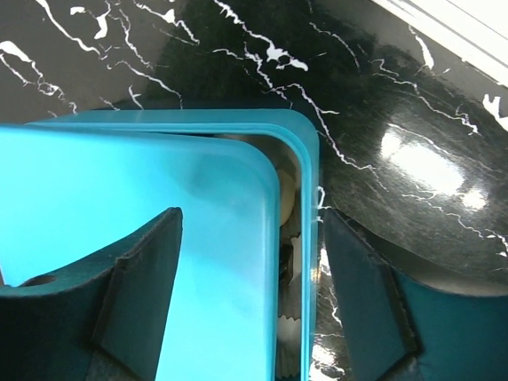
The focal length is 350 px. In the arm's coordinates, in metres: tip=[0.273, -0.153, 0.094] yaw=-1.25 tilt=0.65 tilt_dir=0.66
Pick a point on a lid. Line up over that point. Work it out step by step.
Lid: at (58, 187)
Where the gripper would land: (257, 208)
Error right in the picture ≈ -0.111 m
Error up in the picture ≈ 0.002 m
Picture right, in the arm's axes = (cos(yaw), sin(yaw)) = (cos(-1.25), sin(-1.25)) = (0.315, -0.949)
Picture up, in the arm's axes = (-sin(yaw), cos(yaw)) = (0.949, 0.315)
Move = error right * picture right + error up * picture up = -0.111 * (0.315, -0.949) + 0.002 * (0.949, 0.315) = (-0.033, 0.106) m
New position = tip + move = (0.273, -0.153) + (-0.033, 0.106) = (0.240, -0.047) m
Length of the move = sqrt((-0.033)^2 + 0.106^2) = 0.111 m
Lined up already (within 0.02 m)? 0.111 >= 0.02, so no
